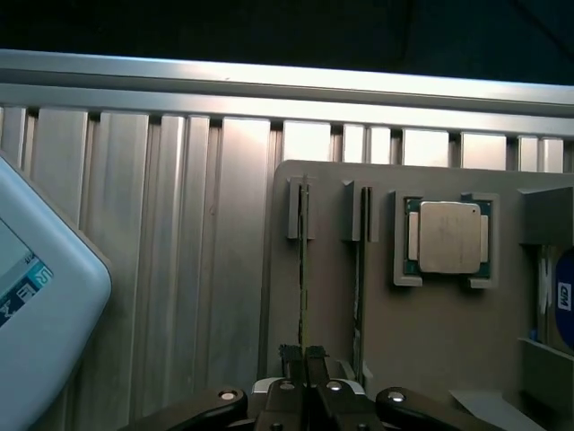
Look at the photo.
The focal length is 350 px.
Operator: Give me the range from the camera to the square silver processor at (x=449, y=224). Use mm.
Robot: 211
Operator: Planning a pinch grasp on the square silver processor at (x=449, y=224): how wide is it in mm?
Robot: 37
